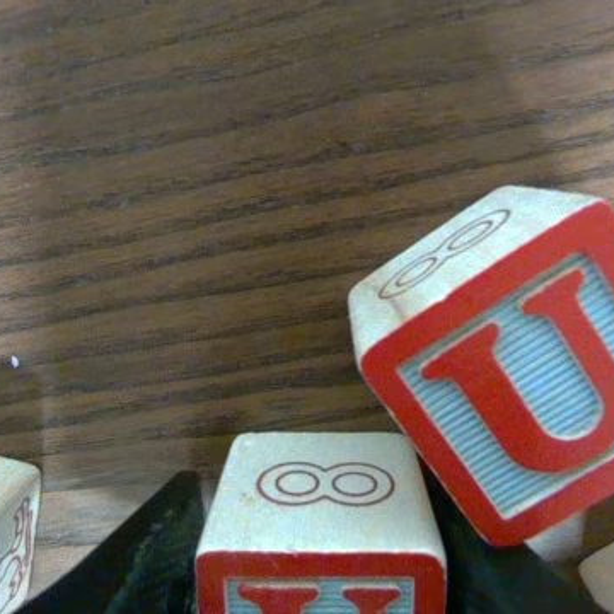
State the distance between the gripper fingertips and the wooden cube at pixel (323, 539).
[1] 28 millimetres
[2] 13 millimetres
[1]
